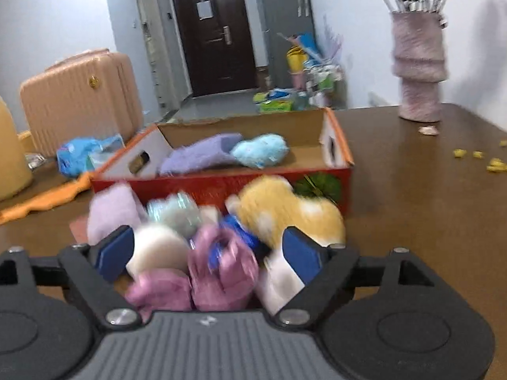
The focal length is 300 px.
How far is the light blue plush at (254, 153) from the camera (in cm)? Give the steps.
Actual size ≈ 8.8 cm
Edges: (234, 160), (287, 144)
Size in pixels = √((287 − 234)² + (160 − 144)²) = 55 px
Depth = focal length × actual size / size in pixels = 300 × 8.8 / 55 = 48.0 cm
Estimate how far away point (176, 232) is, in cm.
29.7
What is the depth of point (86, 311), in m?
0.062
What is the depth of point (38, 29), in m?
2.658
